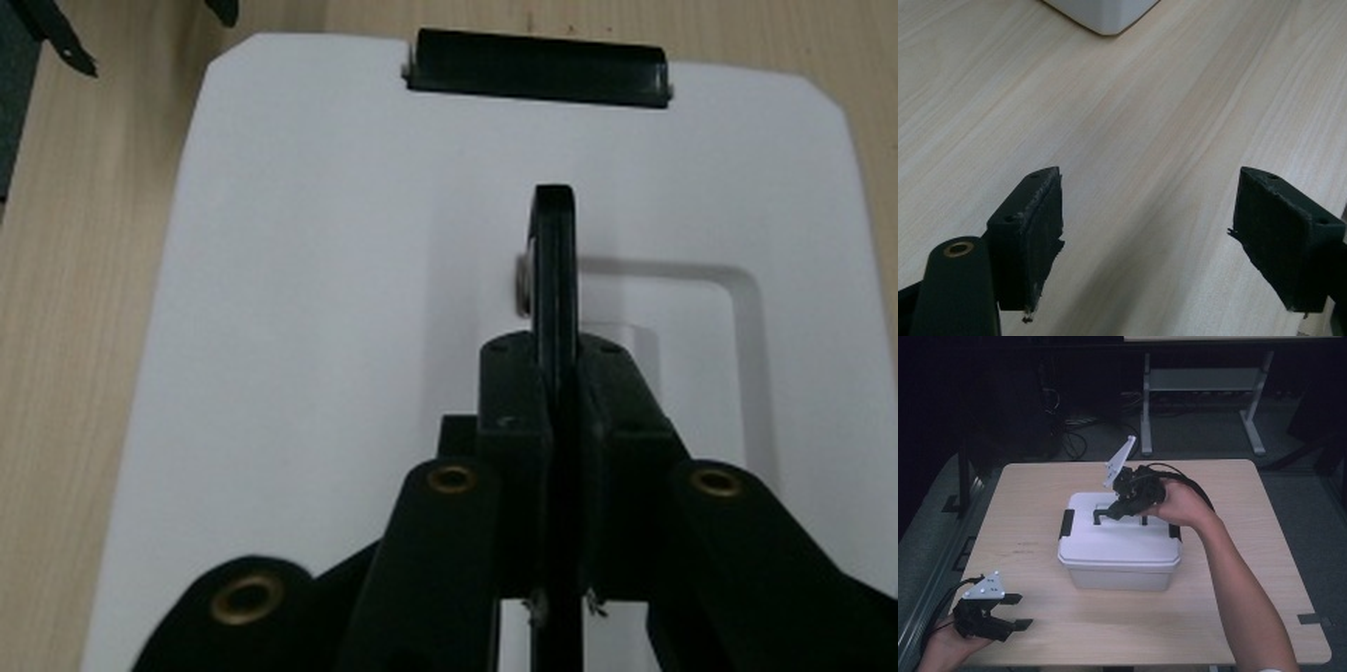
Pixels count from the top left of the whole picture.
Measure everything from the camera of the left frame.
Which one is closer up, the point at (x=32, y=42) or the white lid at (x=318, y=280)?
The white lid at (x=318, y=280).
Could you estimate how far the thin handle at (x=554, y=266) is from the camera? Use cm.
~10.4 centimetres.
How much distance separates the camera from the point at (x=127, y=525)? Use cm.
~11.0 centimetres.
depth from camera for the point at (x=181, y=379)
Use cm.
~12.3 centimetres.
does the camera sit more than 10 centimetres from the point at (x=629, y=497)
No.
